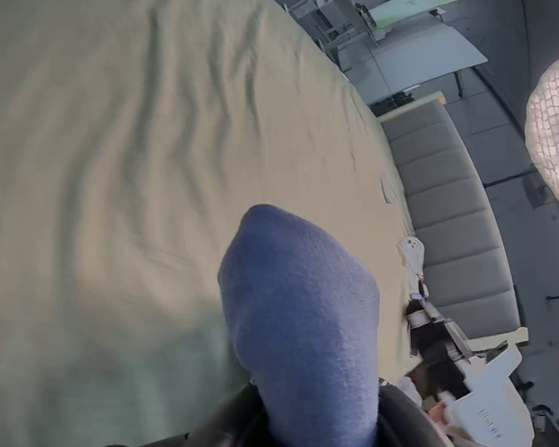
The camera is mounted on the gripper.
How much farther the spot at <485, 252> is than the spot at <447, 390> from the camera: 54 cm.
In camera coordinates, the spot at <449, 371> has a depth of 19 cm.
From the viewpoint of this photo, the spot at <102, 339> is 13 cm away.
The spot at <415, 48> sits 246 cm from the camera.
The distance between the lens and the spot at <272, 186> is 33 cm.
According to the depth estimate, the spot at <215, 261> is 22 cm from the camera.
